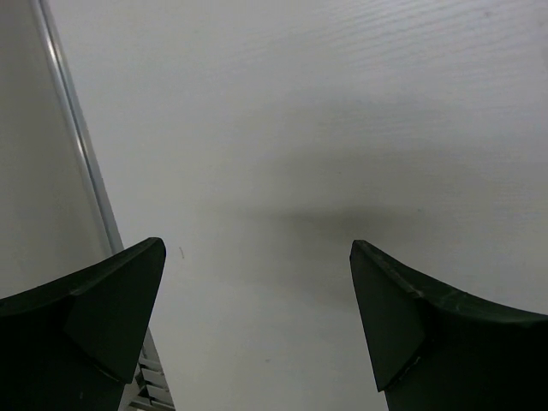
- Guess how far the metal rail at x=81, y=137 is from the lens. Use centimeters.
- 37.5 cm
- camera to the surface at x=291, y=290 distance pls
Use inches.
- 12.1 in
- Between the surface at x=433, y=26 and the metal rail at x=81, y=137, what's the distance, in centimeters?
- 35.6 cm
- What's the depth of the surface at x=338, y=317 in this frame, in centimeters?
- 29.7 cm
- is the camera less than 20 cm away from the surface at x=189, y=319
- no
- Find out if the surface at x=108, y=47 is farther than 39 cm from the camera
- no
